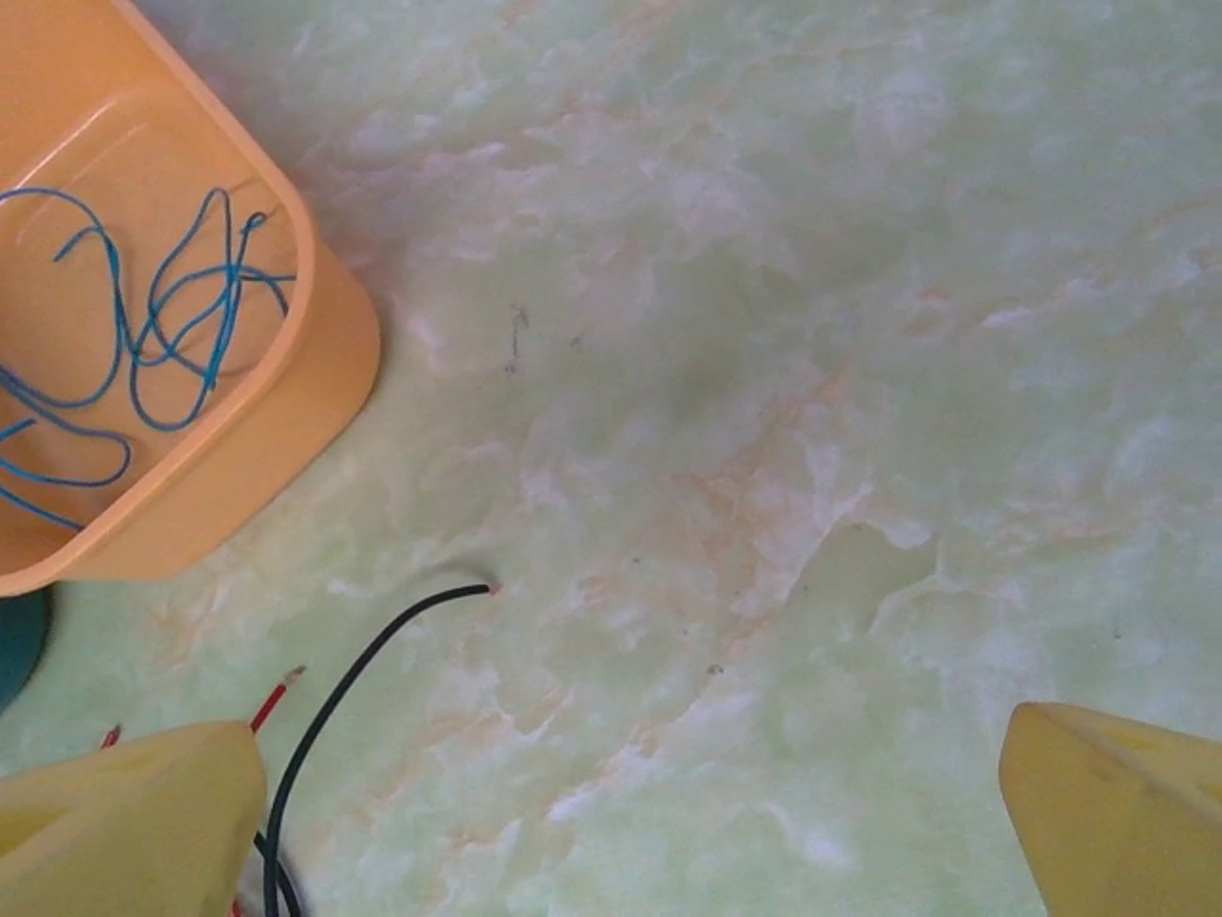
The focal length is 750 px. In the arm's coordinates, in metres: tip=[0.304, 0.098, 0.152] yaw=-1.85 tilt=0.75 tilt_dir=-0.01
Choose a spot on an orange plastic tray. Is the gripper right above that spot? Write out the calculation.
Orange plastic tray: pixel (107, 123)
Spot straight below the gripper: (742, 708)
Offset right in the picture ≈ -0.270 m
Offset up in the picture ≈ 0.259 m
Picture right, in the arm's axes = (cos(yaw), sin(yaw)) = (cos(-1.85), sin(-1.85)) = (-0.276, -0.961)
Picture up, in the arm's axes = (-sin(yaw), cos(yaw)) = (0.961, -0.276)
Move = offset right × picture right + offset up × picture up = -0.270 × (-0.276, -0.961) + 0.259 × (0.961, -0.276) = (0.323, 0.188) m
Goal = tip + move = (0.304, 0.098) + (0.323, 0.188) = (0.627, 0.286) m
Length of the move = √(0.323² + 0.188²) = 0.374 m
Lined up (within 0.02 m)? 0.374 ≥ 0.02, so no
